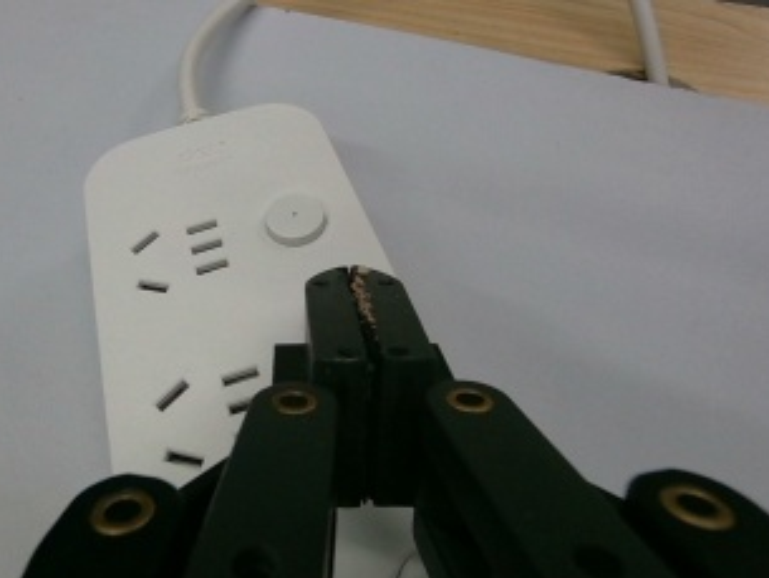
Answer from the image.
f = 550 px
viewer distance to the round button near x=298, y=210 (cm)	13
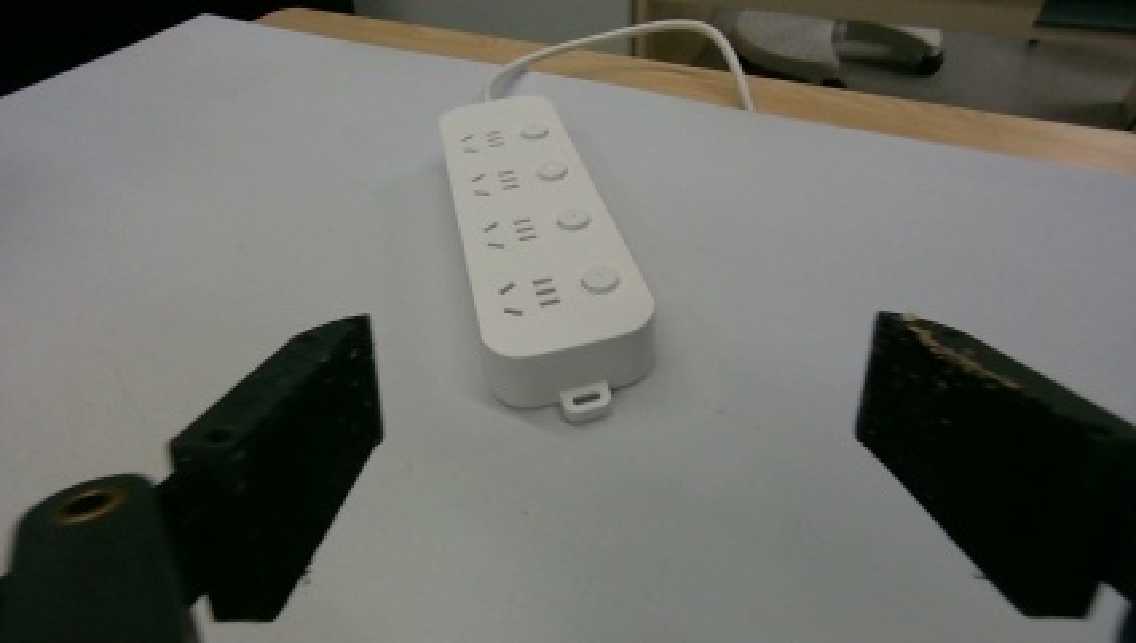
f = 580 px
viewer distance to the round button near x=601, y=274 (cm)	23
